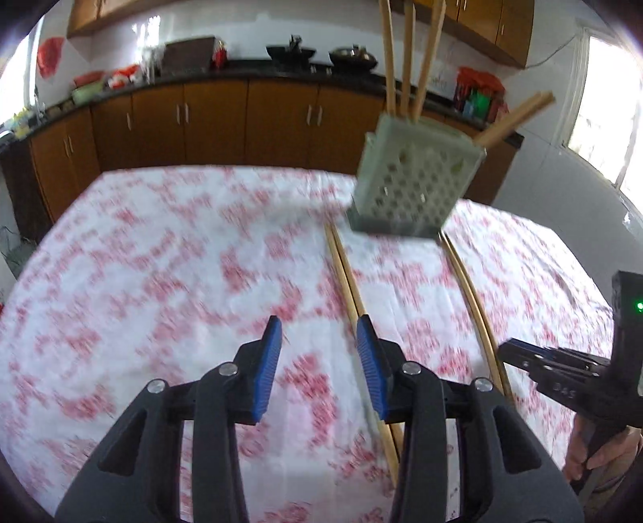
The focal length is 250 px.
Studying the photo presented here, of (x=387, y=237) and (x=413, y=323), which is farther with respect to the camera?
(x=387, y=237)

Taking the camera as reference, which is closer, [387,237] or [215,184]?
[387,237]

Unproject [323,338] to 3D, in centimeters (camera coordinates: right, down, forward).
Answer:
(0.3, 5.8, 18.4)

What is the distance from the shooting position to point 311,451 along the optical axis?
12.0cm

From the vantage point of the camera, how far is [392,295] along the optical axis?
227 mm

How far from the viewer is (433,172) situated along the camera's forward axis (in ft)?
0.77

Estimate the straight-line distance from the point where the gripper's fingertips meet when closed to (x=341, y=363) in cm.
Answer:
5.7

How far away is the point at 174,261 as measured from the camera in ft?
0.69

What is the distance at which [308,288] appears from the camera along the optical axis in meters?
0.22

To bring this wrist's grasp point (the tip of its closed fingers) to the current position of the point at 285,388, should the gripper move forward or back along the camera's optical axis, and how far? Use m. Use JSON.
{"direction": "forward", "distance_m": 0.020}

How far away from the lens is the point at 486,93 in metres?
1.25

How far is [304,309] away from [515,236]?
474 mm

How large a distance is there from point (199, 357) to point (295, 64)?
157.7 centimetres

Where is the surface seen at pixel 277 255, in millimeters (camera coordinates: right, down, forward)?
(-42, -7, 239)

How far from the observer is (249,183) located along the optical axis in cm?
33.2

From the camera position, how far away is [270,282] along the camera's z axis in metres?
0.21

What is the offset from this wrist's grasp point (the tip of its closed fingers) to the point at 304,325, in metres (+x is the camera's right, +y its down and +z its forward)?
(-0.012, 0.014, 0.058)

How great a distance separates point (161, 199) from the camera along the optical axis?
0.28 metres

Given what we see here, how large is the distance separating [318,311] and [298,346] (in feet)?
0.12

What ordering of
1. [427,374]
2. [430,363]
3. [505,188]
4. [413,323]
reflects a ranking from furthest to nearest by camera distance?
[505,188] → [413,323] → [430,363] → [427,374]

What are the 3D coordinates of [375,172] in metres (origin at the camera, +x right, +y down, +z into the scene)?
(0.057, -0.091, 0.234)

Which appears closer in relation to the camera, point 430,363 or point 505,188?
point 430,363

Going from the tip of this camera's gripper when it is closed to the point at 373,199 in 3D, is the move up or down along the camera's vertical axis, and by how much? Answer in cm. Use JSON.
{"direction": "up", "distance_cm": 10.4}

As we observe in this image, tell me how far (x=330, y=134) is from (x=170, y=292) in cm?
131.6

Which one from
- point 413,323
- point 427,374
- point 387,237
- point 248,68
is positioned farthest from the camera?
point 248,68

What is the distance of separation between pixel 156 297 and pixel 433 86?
2.19 metres

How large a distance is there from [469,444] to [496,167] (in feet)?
6.59
